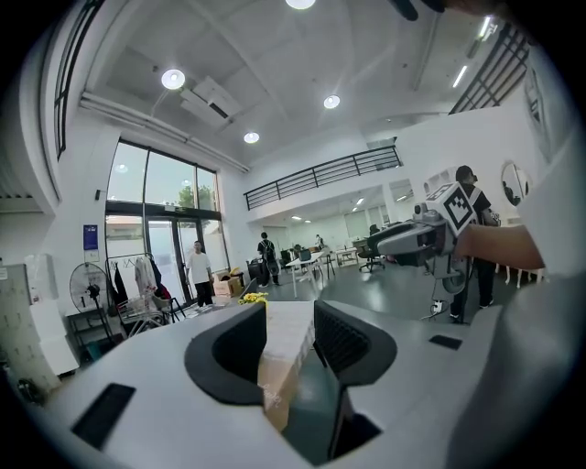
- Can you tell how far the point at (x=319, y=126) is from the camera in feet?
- Approximately 14.9 feet
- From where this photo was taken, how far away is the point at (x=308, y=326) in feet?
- Approximately 2.2 feet
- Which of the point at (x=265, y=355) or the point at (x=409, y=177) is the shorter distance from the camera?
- The point at (x=265, y=355)
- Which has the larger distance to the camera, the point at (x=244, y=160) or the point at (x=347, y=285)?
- The point at (x=244, y=160)
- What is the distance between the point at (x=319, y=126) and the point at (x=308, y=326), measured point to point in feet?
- Approximately 20.4 feet
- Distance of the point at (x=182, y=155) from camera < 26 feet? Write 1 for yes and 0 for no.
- 1
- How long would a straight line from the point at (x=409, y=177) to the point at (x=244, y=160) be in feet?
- Approximately 21.3 feet
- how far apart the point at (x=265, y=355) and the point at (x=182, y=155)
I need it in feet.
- Approximately 17.4 feet
